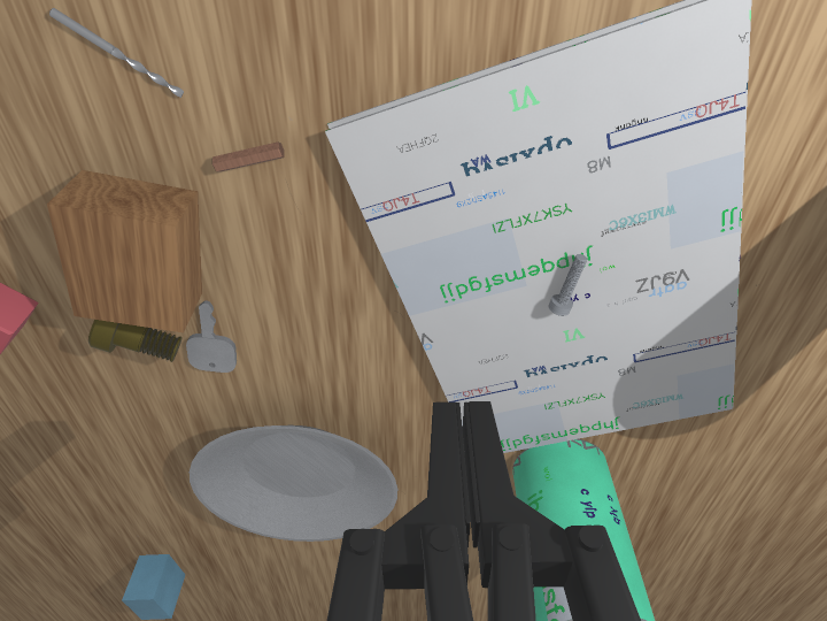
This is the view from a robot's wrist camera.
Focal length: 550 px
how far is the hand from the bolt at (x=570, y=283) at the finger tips Around 16.0 centimeters, I'd say.
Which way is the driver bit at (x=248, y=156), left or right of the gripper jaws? I'd say left.
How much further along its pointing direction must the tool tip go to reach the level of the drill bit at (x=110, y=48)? I'd say 14.8 centimeters.
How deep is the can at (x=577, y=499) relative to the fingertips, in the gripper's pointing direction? The can at (x=577, y=499): 9.9 centimeters.
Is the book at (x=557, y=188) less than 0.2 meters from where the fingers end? yes
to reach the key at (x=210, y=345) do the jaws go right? no
